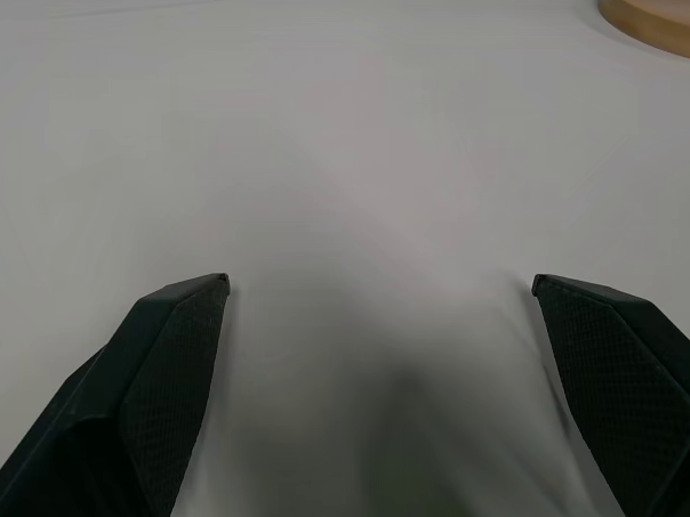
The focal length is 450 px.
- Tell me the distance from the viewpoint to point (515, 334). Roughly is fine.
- 10 centimeters
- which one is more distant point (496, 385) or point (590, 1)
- Point (590, 1)
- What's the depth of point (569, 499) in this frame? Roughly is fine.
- 8 centimeters
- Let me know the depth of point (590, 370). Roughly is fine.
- 8 centimeters
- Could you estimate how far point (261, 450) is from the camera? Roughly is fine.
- 8 centimeters
